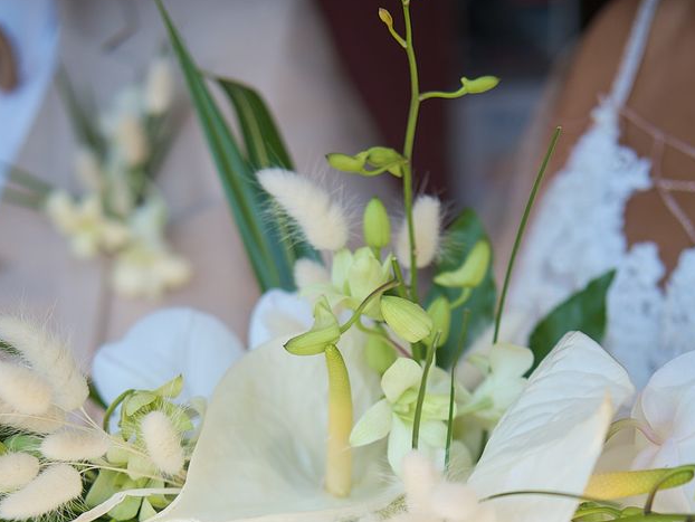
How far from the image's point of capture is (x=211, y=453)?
0.27 metres

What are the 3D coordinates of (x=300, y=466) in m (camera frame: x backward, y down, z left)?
(-0.31, 0.07, 0.02)

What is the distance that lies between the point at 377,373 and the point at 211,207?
583 mm

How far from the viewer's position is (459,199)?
1.90 meters

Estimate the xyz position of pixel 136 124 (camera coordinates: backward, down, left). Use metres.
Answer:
(-0.84, -0.13, 0.21)

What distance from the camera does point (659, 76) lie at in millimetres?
704

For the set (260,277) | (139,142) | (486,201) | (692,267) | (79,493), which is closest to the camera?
(79,493)

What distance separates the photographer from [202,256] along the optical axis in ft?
2.84

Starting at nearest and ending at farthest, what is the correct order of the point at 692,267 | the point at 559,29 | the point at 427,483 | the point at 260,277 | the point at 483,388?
the point at 427,483
the point at 483,388
the point at 260,277
the point at 692,267
the point at 559,29

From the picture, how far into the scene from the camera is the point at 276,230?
44 centimetres

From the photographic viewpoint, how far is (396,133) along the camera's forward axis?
4.33 ft

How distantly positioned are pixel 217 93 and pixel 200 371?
557 mm

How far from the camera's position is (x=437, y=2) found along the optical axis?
4.85ft

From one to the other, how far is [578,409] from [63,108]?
2.47 ft

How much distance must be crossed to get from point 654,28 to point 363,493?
58cm

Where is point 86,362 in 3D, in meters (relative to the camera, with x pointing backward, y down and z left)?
(-0.28, 0.03, 0.09)

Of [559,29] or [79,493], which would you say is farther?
[559,29]

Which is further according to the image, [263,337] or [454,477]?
[263,337]

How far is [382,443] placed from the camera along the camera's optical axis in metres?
0.32

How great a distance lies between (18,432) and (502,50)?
7.49ft

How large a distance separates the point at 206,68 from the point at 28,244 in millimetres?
254

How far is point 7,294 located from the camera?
2.43 ft

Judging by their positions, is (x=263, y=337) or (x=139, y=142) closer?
(x=263, y=337)
